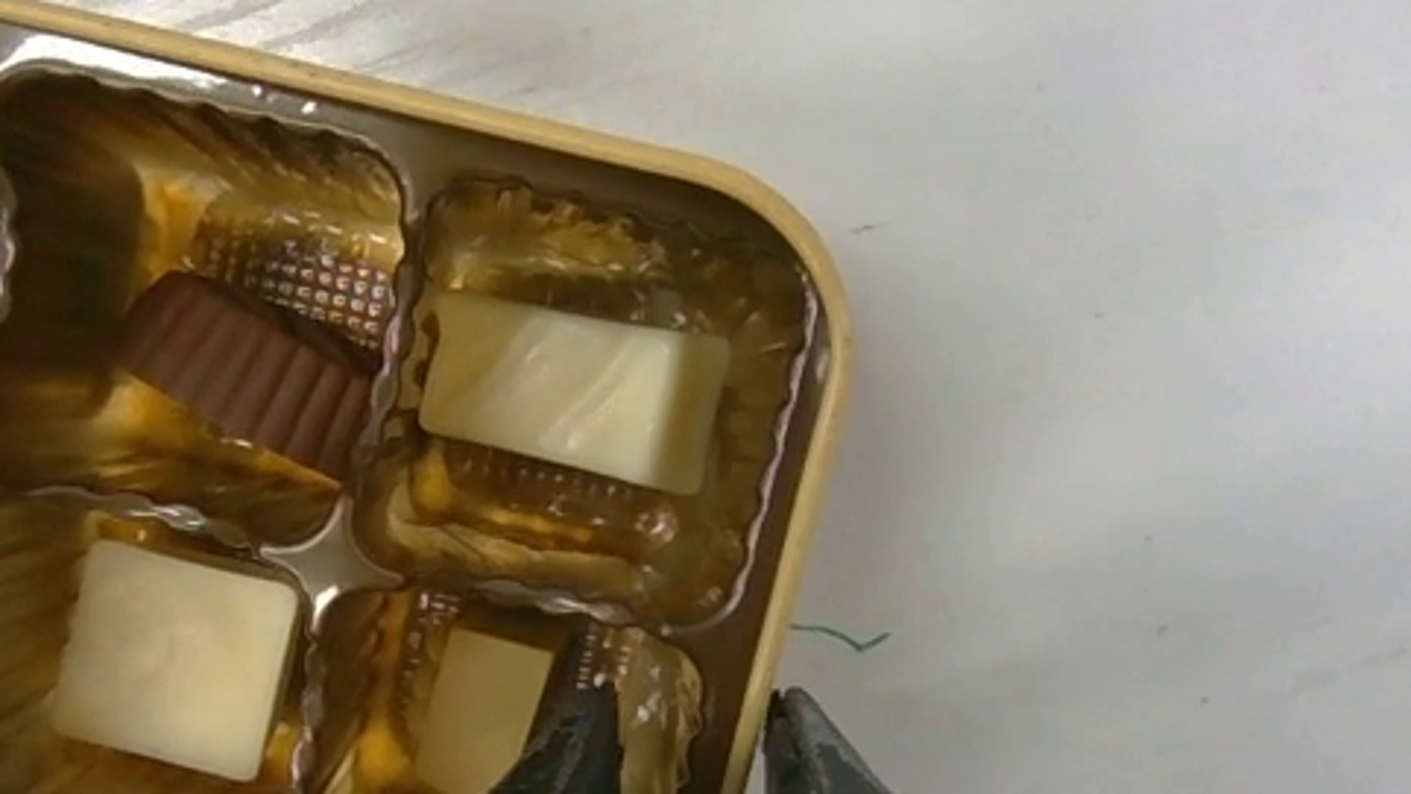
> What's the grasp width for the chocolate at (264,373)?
Roughly 0.016 metres.
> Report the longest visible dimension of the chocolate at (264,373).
Roughly 0.030 metres.
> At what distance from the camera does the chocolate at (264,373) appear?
Roughly 0.149 metres.
